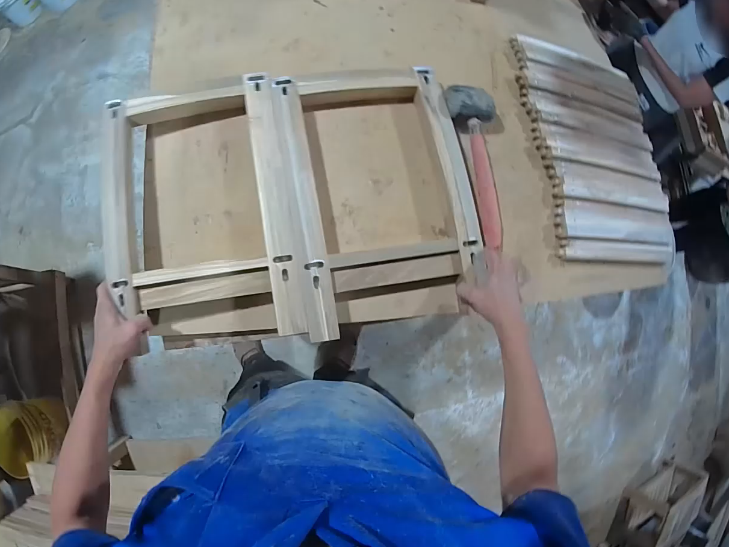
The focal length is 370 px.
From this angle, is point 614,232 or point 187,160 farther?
point 614,232

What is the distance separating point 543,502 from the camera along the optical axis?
0.323 m

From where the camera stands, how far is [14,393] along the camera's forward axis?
1047 millimetres

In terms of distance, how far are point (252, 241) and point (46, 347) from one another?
1344 millimetres

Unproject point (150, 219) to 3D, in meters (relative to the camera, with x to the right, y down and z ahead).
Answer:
(-0.364, -0.098, 0.558)

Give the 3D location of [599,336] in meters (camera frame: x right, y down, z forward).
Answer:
(1.213, 0.296, 1.586)

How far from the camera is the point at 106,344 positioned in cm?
41.0

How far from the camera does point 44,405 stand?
3.426 ft

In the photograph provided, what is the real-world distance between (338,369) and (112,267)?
3.222ft

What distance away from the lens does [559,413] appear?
153.1 cm

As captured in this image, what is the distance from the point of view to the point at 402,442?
35.8 cm

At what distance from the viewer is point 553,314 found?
156.4cm

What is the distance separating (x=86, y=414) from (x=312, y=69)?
2.276 ft

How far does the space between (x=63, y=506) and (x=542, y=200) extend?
3.040 ft

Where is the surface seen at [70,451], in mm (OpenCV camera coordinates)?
(-354, 224, 311)

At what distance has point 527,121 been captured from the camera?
695 millimetres

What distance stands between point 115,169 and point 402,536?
62.1 centimetres

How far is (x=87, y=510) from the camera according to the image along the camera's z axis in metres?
0.273

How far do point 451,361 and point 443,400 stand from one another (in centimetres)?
16.5
